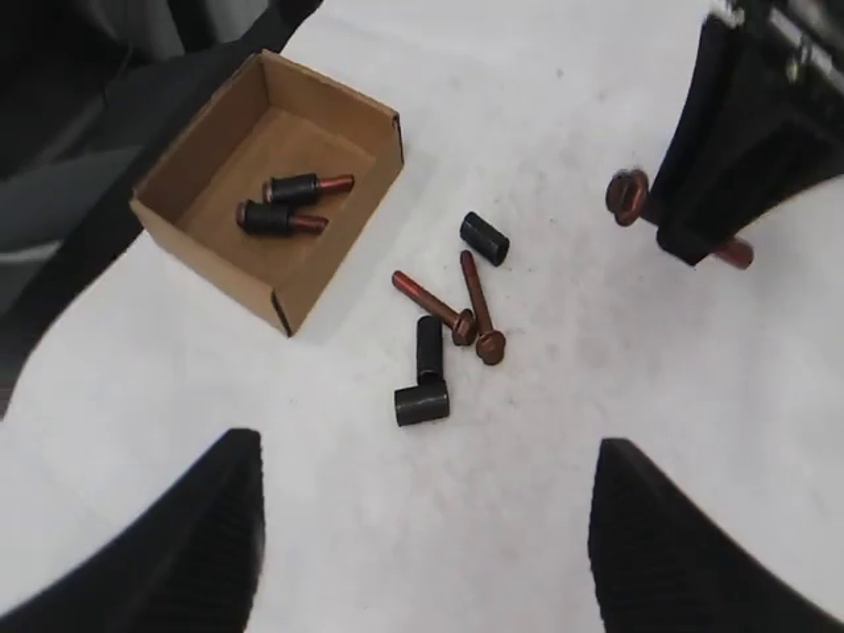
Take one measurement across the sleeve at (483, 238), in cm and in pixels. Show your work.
Physical size ≈ 3.5 cm
Opposite edges: (462, 222), (506, 256)
Size in pixels = √((506 − 462)² + (256 − 222)²) = 56 px
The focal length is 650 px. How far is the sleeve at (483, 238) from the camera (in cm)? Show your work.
Depth = focal length × physical size / size in pixels = 650 × 3.5 / 56 = 40.6 cm
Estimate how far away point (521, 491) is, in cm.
33.0
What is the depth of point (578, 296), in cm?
39.4
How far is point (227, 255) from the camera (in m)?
0.437
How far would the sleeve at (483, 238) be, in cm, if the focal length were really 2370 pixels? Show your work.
Depth = focal length × physical size / size in pixels = 2370 × 3.5 / 56 = 148.1 cm
